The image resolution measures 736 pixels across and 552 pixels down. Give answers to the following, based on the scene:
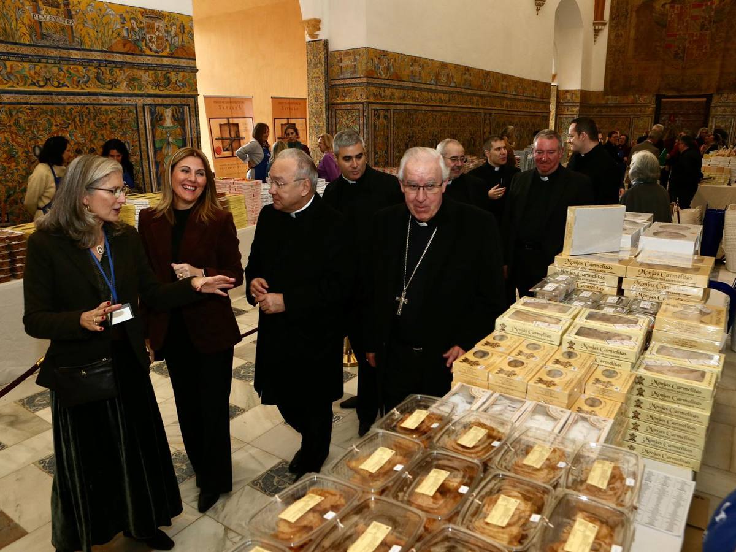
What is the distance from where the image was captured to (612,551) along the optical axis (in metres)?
1.38

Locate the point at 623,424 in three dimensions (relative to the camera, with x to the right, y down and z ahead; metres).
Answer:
(1.04, 0.60, 2.20)

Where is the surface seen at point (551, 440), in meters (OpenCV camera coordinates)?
(0.62, 0.55, 1.82)

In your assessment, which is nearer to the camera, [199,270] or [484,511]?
[484,511]

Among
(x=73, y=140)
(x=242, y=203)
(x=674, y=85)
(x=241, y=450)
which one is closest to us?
(x=241, y=450)

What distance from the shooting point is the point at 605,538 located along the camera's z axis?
143cm

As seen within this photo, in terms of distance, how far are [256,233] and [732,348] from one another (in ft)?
17.4

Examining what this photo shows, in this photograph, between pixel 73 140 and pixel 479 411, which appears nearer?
pixel 479 411

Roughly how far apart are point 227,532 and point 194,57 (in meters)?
6.07

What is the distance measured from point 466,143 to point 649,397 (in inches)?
449

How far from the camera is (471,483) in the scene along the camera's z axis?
163 cm

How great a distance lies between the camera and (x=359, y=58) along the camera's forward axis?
9.23m

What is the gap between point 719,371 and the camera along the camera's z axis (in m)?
2.23

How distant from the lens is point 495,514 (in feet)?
4.88

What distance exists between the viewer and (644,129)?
842 inches

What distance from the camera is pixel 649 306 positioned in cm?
298

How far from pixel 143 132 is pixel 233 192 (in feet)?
4.18

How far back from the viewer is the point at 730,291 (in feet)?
17.9

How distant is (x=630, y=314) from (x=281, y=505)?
2.07m

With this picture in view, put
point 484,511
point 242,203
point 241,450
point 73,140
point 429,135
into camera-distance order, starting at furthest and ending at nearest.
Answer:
1. point 429,135
2. point 242,203
3. point 73,140
4. point 241,450
5. point 484,511

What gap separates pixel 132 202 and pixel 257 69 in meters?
11.1

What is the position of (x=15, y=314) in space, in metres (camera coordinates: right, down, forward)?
(-3.12, 0.34, 4.76)

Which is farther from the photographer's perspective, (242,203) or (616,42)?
(616,42)
